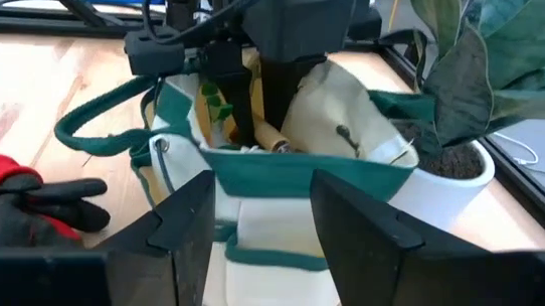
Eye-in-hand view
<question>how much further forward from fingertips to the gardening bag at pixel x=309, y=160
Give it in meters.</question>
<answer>0.027 meters.</answer>
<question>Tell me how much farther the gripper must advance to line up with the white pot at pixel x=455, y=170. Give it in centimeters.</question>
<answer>13.9 centimeters.</answer>
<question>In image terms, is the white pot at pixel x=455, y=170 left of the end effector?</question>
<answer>No.</answer>
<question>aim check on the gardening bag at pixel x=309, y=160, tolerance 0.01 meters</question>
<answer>No.</answer>
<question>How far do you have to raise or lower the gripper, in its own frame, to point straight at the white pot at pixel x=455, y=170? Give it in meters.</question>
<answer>Down: 0.070 meters.</answer>
